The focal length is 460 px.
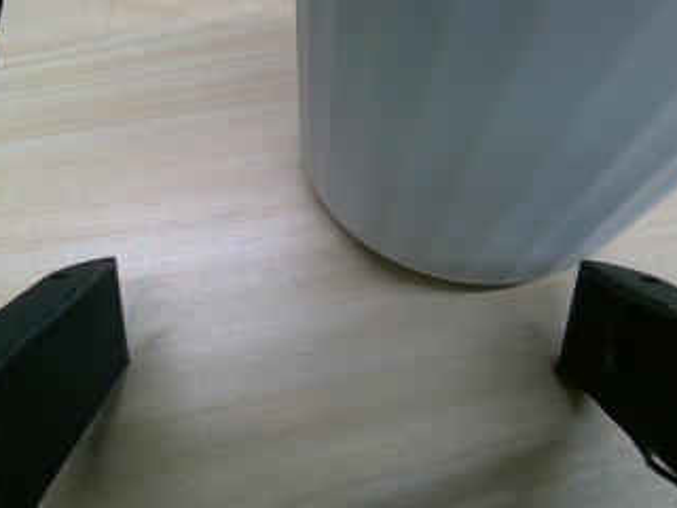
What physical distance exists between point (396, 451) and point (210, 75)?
118 millimetres

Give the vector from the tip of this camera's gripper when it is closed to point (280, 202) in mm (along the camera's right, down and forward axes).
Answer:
(-16, -21, 5)

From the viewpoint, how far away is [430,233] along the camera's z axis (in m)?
0.090

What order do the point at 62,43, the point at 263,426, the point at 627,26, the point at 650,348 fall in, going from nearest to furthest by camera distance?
the point at 627,26
the point at 650,348
the point at 263,426
the point at 62,43

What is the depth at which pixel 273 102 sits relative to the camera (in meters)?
0.136

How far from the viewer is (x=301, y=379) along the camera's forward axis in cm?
9.7

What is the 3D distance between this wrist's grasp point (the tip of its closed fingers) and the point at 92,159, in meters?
0.077

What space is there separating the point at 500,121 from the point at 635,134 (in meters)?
0.017

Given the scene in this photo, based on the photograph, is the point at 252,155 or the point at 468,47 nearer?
the point at 468,47

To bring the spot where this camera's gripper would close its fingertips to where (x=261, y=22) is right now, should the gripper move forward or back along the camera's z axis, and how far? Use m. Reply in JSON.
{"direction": "forward", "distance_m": 0.039}

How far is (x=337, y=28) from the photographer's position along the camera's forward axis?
67mm

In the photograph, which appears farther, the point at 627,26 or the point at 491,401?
the point at 491,401

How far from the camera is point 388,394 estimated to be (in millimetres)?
97

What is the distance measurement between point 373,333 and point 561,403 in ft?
0.135

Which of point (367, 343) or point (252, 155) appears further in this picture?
point (252, 155)

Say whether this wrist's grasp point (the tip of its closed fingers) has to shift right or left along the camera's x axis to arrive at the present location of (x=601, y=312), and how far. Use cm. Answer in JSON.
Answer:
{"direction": "right", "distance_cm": 4.3}

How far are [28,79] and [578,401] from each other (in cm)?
17.3

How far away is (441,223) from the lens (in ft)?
0.282

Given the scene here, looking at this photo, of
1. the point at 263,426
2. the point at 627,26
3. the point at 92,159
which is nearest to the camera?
the point at 627,26

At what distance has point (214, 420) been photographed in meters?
0.092

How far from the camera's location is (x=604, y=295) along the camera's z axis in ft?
0.261

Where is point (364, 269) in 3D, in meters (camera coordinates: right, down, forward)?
(0.006, 0.004, 0.111)

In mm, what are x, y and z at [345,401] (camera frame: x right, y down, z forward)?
(1, 31, 96)

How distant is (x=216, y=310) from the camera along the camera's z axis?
103 millimetres

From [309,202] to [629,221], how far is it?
0.225 ft

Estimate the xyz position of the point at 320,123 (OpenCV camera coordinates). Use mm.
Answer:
(-4, -25, 88)
